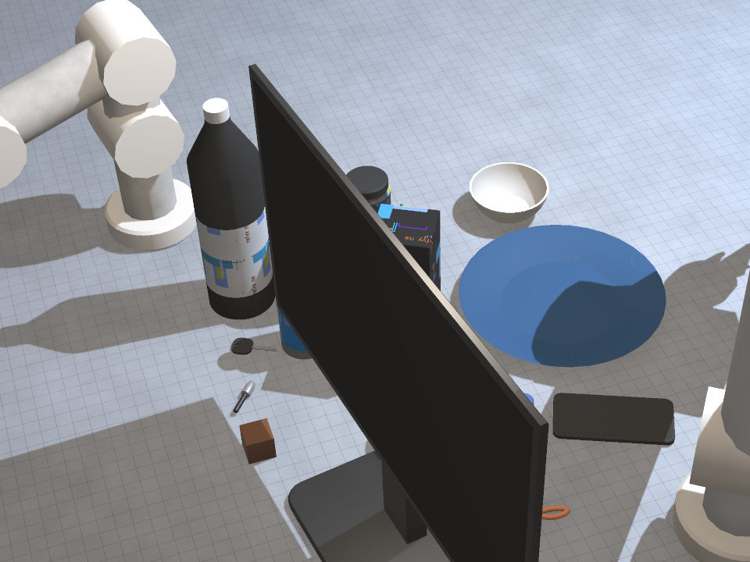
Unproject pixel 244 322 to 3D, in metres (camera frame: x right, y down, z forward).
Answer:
(-0.170, 0.054, 1.811)

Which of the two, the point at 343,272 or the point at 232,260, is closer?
the point at 343,272

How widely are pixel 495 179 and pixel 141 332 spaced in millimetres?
543

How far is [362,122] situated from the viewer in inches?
83.35

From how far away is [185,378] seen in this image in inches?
68.57

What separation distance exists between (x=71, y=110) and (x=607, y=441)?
2.536 ft

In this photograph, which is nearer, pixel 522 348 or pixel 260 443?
pixel 260 443

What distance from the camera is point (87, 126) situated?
2133mm

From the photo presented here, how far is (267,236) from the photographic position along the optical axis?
1767mm

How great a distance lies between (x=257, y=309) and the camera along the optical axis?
5.944ft

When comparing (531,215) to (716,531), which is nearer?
(716,531)

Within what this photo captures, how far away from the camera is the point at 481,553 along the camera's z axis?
4.206 ft

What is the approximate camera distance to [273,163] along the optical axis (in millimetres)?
1457

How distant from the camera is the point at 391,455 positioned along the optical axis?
143.7 centimetres

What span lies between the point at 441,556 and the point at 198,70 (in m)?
1.020

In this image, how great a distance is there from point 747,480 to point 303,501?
49.1cm

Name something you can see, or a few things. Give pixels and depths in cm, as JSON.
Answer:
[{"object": "phone", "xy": [613, 418], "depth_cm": 165.8}, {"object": "plate", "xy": [562, 296], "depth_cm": 182.0}]

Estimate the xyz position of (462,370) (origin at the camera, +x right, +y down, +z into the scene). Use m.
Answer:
(0.073, 0.075, 1.163)
